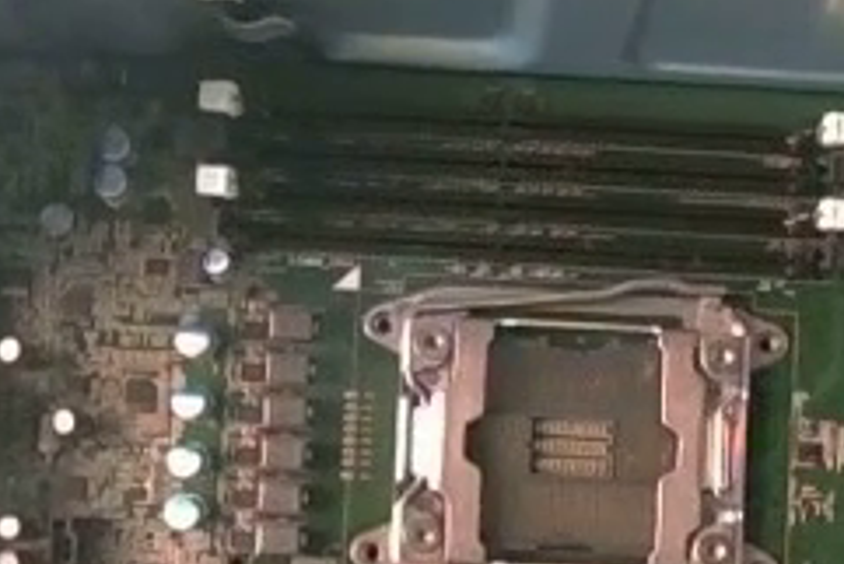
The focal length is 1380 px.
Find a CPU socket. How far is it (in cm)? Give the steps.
Location: (576, 422)
Endpoints: (398, 436), (745, 451)
Size in the image = sqrt((745 - 398)**2 + (451 - 436)**2) = 347 px
Actual size ~ 8.4 cm
Distance from the camera = focal length * actual size / size in the image = 1380 * 8.4 / 347 = 33.4 cm
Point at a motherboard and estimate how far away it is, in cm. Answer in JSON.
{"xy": [488, 471], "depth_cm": 33.8}
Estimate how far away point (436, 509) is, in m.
0.34
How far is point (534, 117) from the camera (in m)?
0.34
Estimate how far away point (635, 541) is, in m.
0.34
